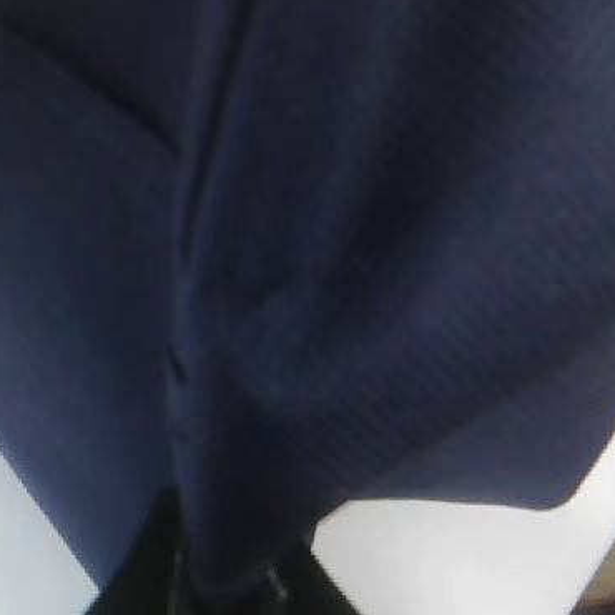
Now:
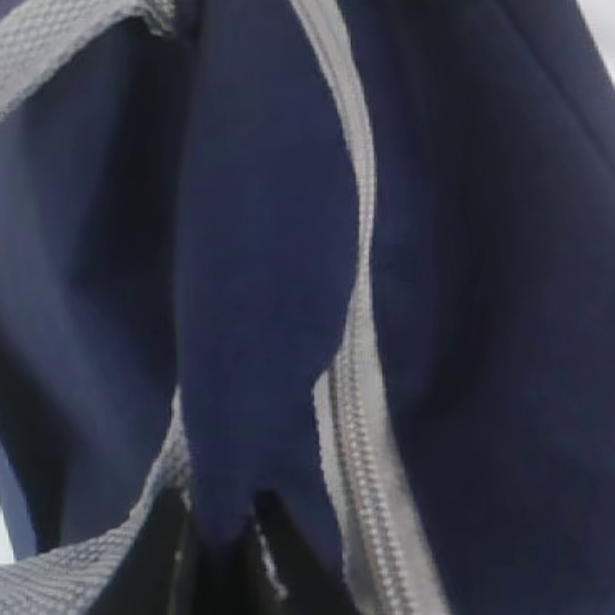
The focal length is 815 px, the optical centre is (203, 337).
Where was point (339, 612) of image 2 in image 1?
on the gripper
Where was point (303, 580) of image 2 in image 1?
on the gripper
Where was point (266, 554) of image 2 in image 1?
on the gripper
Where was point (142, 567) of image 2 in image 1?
on the gripper
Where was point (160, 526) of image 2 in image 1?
on the gripper
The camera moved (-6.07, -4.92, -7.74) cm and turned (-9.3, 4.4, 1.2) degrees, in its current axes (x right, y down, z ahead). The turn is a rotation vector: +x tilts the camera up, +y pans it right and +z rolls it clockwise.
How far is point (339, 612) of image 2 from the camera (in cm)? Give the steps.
Match in image 1: it moves with the camera, so can't triangulate
Depth: about 8.4 cm
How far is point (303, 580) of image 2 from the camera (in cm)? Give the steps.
Match in image 1: it moves with the camera, so can't triangulate
Depth: about 9.1 cm
